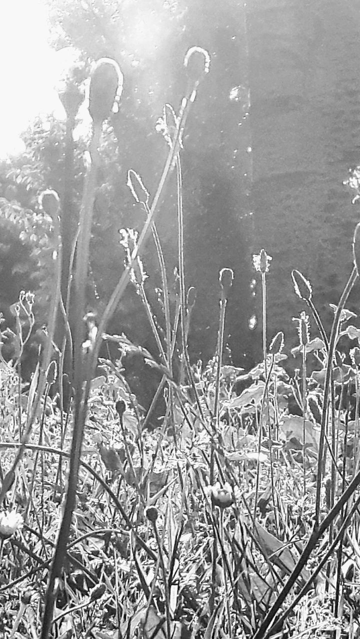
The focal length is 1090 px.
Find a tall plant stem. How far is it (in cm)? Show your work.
Pixel: (183, 283)
Edges: (177, 155), (202, 419)
Span in pixels = sqrt((202 - 177)^2 + (419 - 155)^2) = 265 px
Physical span ≈ 13.0 cm
Depth = focal length * physical span / span in pixels = 1090 * 13.0 / 265 = 53.5 cm
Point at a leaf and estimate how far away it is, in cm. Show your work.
Pixel: (277, 551)
Edges: (254, 526), (306, 581)
Span in pixels = sqrt((306 - 254)^2 + (581 - 526)^2) = 76 px
Physical span ≈ 3.7 cm
Depth = focal length * physical span / span in pixels = 1090 * 3.7 / 76 = 53.1 cm
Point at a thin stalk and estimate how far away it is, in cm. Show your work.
Pixel: (328, 385)
Edges: (316, 524), (353, 267)
Span in pixels = sqrt((353 - 316)^2 + (524 - 267)^2) = 260 px
Physical span ≈ 11.0 cm
Depth = focal length * physical span / span in pixels = 1090 * 11.0 / 260 = 46.1 cm
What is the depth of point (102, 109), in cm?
39.0
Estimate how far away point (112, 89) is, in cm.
39.6
